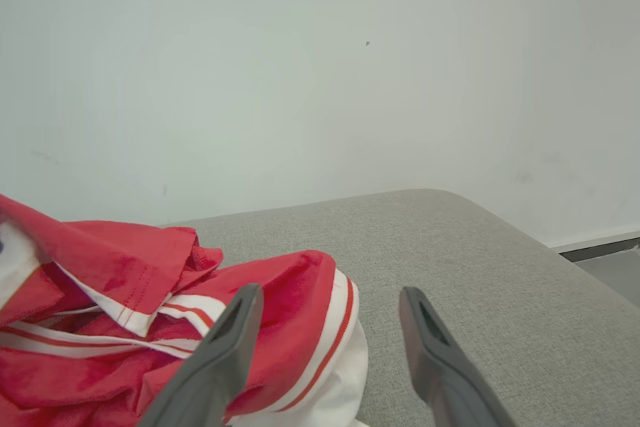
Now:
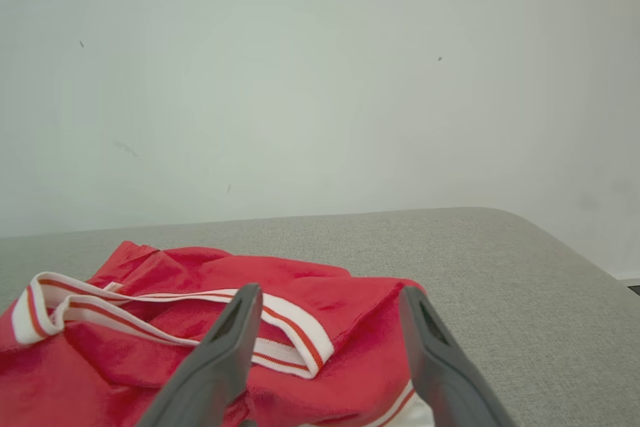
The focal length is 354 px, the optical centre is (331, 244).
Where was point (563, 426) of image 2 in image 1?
[494, 392]
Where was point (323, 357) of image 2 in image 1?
hidden
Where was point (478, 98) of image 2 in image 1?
[410, 82]
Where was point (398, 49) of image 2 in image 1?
[325, 36]
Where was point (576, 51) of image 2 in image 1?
[499, 30]
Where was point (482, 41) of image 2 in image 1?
[408, 24]
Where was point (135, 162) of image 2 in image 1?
[59, 172]
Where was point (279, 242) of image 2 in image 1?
[215, 241]
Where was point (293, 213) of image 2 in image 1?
[237, 211]
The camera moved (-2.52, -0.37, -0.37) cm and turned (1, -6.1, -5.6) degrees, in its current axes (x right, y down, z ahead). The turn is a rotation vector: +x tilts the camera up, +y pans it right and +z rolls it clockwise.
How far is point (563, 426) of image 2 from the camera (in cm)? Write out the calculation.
In image 1: (494, 392)
Lens distortion: too large to triangulate
Depth ≈ 20.3 cm
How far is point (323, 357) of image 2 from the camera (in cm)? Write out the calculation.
In image 1: hidden, so can't triangulate
Depth ≈ 16.4 cm
